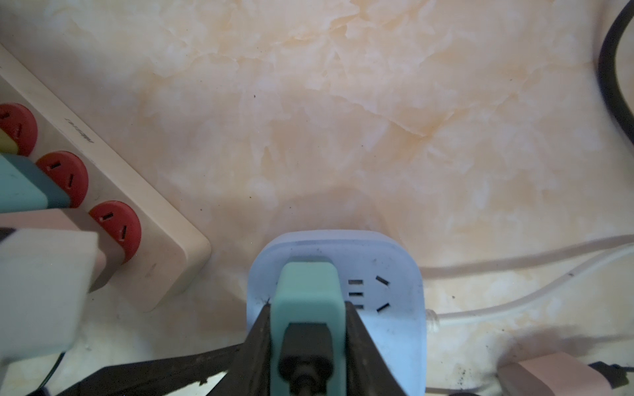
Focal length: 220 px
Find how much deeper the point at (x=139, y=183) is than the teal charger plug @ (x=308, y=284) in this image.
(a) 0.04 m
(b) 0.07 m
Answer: b
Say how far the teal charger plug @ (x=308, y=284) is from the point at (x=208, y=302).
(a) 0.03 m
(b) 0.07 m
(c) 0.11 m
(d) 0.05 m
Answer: c
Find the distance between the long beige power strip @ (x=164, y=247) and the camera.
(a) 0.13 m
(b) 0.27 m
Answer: a
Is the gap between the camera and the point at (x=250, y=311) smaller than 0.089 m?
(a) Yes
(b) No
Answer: b
